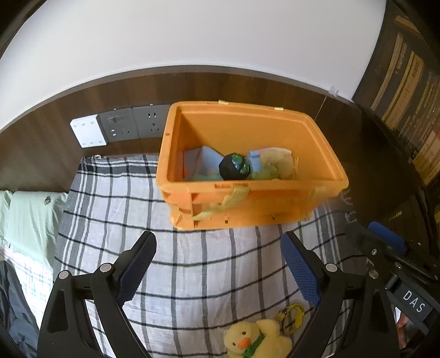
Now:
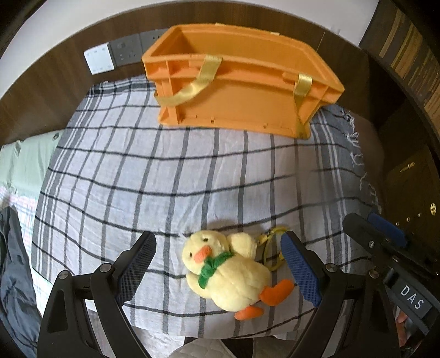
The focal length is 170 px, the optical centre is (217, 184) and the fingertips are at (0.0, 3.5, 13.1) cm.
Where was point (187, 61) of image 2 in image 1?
[212, 192]
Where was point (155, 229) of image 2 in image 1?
[194, 326]
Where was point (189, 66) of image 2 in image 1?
[214, 195]
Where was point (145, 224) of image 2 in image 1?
[184, 323]
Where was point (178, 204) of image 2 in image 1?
[210, 304]
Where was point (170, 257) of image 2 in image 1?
[211, 342]
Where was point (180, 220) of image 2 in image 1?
[214, 316]
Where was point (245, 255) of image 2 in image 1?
[273, 336]
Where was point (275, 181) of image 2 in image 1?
[286, 267]
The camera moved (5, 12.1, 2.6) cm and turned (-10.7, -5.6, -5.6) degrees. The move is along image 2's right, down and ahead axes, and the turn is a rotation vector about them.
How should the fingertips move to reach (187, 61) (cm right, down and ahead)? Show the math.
Match in image 1: (212, 192)
Lens distortion: too large to triangulate
Depth by eye ≈ 16.0 cm
Right of the camera ≈ -3.6 cm
Down from the camera ≈ -14.6 cm
From the fingertips = (right, down, depth) − fingertips = (-3.6, -14.6, 16.0) − (0.0, 3.5, 13.1) = (-3.6, -18.1, 2.9) cm
Is that point where the fingertips would close? no
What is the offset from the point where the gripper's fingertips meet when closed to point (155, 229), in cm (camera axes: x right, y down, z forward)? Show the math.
Match in image 1: (194, 326)
Lens distortion: too large to triangulate
Depth by eye ≈ 21.9 cm
Right of the camera ≈ -8.7 cm
Down from the camera ≈ 6.3 cm
From the fingertips = (right, down, depth) − fingertips = (-8.7, 6.3, 21.9) − (0.0, 3.5, 13.1) = (-8.7, 2.8, 8.8) cm
Is that point where the fingertips would close? no
